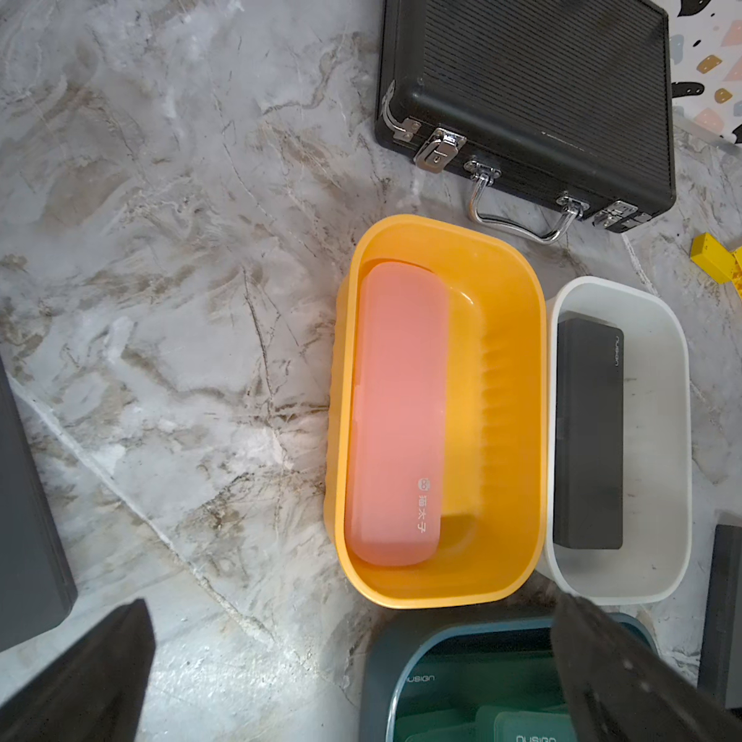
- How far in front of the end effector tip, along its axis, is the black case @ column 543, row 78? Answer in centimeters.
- 35.7 centimeters
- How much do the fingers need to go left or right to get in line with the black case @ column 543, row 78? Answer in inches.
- 6.3 inches to the right
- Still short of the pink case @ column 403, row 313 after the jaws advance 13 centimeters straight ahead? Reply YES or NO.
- YES
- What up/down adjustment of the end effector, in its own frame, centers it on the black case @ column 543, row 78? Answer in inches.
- 5.8 inches up
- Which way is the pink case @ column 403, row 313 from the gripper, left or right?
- right
